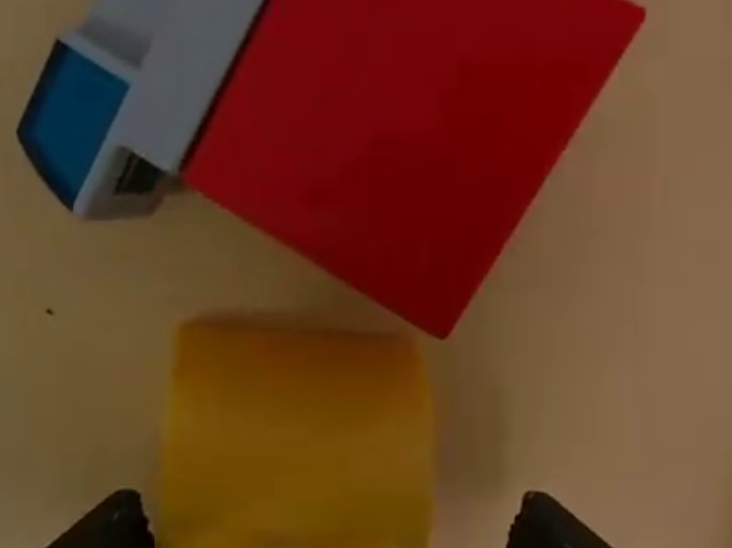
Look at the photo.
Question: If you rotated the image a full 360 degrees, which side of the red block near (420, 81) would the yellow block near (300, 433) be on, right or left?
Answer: Left

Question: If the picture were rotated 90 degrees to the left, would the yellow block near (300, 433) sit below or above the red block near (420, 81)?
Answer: Below

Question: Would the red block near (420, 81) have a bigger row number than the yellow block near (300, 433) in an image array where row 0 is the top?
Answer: No

